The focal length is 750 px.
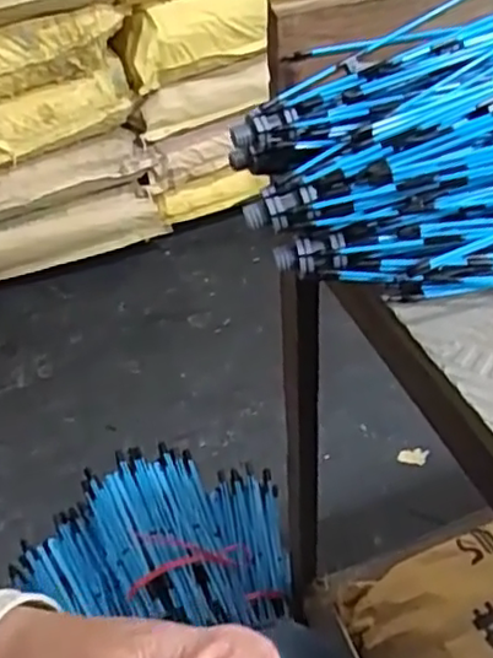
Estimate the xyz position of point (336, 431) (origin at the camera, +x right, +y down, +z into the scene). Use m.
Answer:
(0.153, 0.172, 1.293)

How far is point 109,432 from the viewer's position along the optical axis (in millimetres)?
1291

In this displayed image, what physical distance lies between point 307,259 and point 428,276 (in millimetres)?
66

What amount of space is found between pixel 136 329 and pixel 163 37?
54.9 centimetres

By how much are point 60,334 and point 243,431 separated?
430 mm

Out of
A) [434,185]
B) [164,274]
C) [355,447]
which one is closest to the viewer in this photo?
[434,185]

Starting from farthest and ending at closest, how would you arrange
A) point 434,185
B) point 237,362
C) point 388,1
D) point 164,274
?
1. point 164,274
2. point 237,362
3. point 388,1
4. point 434,185

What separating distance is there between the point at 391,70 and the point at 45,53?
3.466ft

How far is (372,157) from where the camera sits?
377 millimetres

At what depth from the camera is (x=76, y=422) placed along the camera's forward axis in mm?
1307

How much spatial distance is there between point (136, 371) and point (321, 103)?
0.990m

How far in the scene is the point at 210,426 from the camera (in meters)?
1.276

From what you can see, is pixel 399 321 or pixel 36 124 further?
pixel 36 124

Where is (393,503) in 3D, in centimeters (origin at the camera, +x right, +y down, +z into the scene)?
(22.2, 26.2, 116.2)

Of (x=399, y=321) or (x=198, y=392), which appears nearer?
(x=399, y=321)

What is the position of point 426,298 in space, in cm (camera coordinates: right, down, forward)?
(9.7, -1.6, 40.1)

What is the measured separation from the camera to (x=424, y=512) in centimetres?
113.8

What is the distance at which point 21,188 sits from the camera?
1439 mm

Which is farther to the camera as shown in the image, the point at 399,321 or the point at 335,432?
the point at 335,432

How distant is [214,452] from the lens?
1270 mm

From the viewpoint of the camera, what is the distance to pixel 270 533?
0.972m

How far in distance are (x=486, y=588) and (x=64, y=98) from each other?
1068 mm

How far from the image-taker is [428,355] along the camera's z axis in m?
0.378
